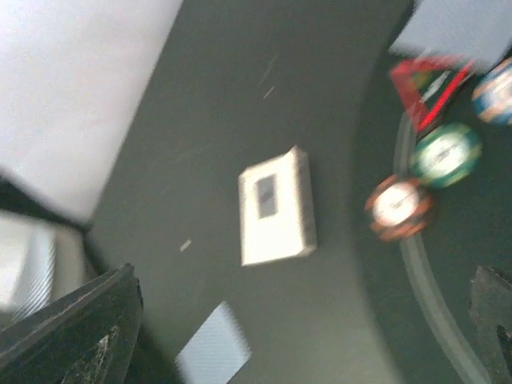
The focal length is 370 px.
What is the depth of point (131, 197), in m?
0.534
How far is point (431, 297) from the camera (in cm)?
25.0
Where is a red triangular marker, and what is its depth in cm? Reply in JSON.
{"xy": [430, 87], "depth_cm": 27.4}
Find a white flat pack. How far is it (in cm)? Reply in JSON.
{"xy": [272, 207], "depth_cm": 33.4}
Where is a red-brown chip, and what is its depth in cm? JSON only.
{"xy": [400, 205], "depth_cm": 26.0}
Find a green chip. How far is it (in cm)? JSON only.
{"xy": [447, 153], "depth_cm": 25.5}
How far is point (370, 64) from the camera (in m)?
0.327
